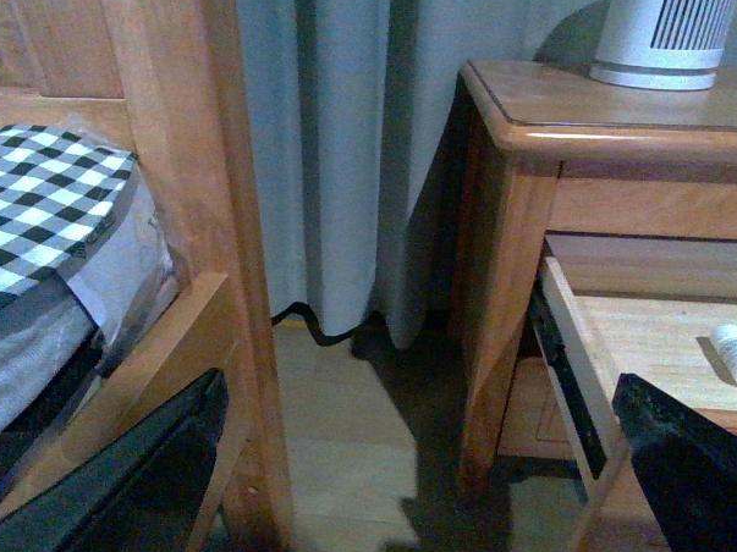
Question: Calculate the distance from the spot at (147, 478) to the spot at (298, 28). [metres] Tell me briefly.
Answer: The Euclidean distance from the spot at (147, 478) to the spot at (298, 28) measures 0.716 m.

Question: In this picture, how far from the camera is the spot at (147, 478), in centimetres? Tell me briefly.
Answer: The spot at (147, 478) has a depth from the camera of 7.2 cm.

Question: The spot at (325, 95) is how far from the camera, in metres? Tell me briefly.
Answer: From where the picture was taken, the spot at (325, 95) is about 0.704 m away.

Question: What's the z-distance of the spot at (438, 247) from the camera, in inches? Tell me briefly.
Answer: The estimated depth of the spot at (438, 247) from the camera is 33.8 in.

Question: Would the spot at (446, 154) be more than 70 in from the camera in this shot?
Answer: no

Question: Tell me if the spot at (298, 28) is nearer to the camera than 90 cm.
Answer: yes

